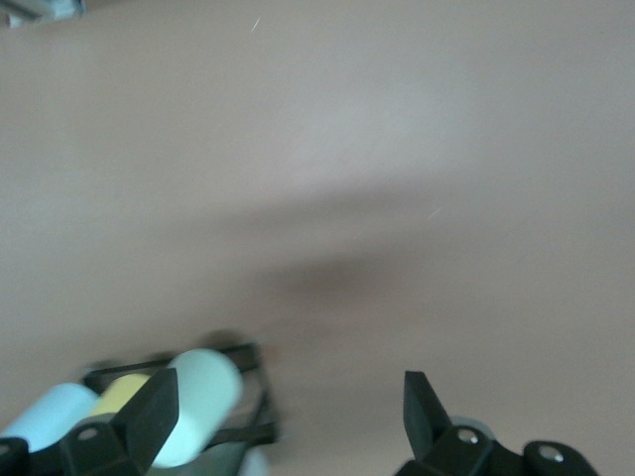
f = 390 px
**Distance between the spot at 296,379 and the spot at 602,59 please
Use m. Digits only.**
0.480

**Distance between the spot at 315,91 and the spot at 223,123 please
Use m. Digits only.**
0.104

**Distance between the spot at 414,373 and the spot at 36,346 please
Use m. Digits only.**
0.530

**How do the spot at 315,91 and the spot at 296,379 compare, which is closer to the camera?**
spot at 315,91

**How far into the scene is the spot at 602,59, counting from the camera? Use m. Digits only.**
0.382

**Which has the lower depth value, the spot at 536,398 or the spot at 414,373?**
spot at 414,373

**What is the distance between the camera and the spot at 223,123? Use m. Digits only.**
0.416

**What distance separates the spot at 36,346 from the camera? Use m. Digits only.**
0.482

